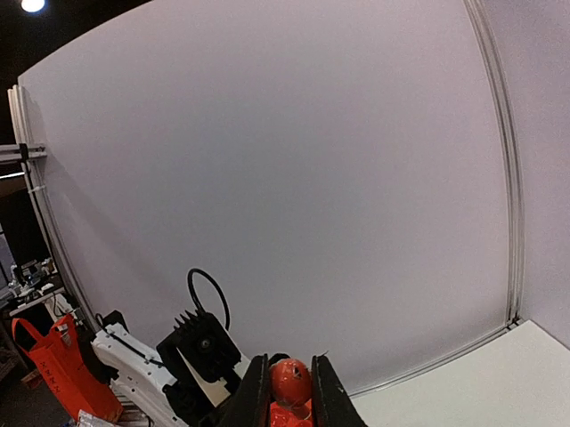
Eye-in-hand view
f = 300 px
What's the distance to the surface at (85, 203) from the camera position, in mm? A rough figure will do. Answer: About 537 millimeters.
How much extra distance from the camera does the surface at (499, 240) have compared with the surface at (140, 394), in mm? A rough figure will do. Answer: About 206 millimeters.
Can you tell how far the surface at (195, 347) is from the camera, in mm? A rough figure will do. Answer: About 196 millimeters.
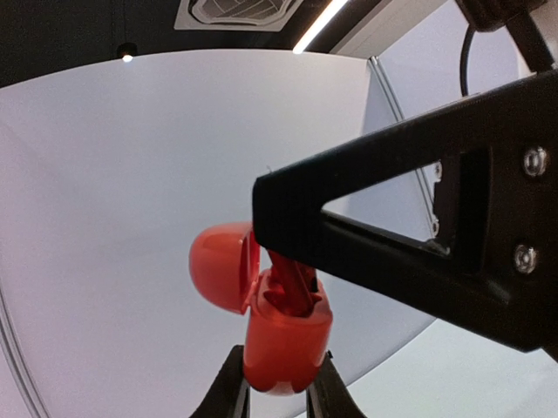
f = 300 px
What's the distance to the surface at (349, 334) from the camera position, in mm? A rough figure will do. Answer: About 693 millimeters.
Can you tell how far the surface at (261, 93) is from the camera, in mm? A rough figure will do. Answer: About 720 millimeters.
